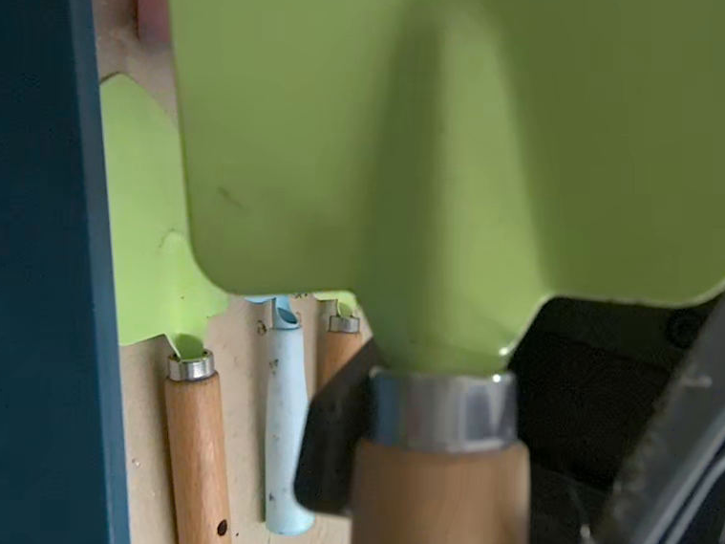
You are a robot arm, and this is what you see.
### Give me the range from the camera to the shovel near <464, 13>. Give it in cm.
~7.4 centimeters

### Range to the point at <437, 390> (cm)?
~7.4 centimeters

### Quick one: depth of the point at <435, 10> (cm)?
~7.5 centimeters

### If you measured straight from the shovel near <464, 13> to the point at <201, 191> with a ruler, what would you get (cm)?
~4.1 centimeters

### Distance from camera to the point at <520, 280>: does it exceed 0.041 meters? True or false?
true

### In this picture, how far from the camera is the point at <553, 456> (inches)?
~5.6 inches

